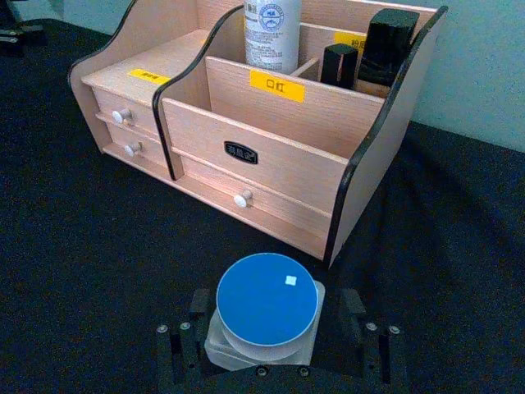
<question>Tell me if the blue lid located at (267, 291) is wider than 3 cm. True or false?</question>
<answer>true</answer>
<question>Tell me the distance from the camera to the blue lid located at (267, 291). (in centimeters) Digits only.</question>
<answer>17</answer>
